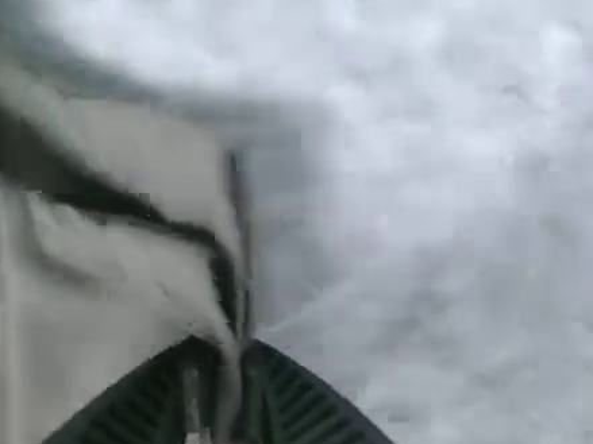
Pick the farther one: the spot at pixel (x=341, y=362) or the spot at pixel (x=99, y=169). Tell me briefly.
The spot at pixel (x=341, y=362) sits farther back.
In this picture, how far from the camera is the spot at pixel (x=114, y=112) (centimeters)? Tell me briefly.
Around 13.2 cm.
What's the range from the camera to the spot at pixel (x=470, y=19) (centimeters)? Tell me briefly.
Depth: 13.0 cm.
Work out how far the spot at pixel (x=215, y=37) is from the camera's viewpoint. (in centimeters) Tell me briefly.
Depth: 13.1 cm.
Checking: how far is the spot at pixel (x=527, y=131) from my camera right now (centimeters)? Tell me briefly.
About 14.0 cm from the camera.
